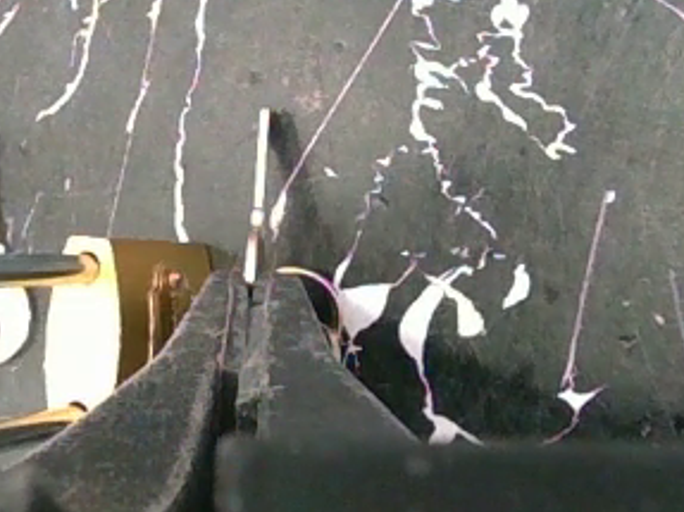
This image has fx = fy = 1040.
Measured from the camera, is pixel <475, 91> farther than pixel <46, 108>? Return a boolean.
False
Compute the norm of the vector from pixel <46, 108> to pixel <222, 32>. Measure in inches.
Roughly 1.6 in.
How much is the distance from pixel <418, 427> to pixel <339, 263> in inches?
Roughly 1.0 in.
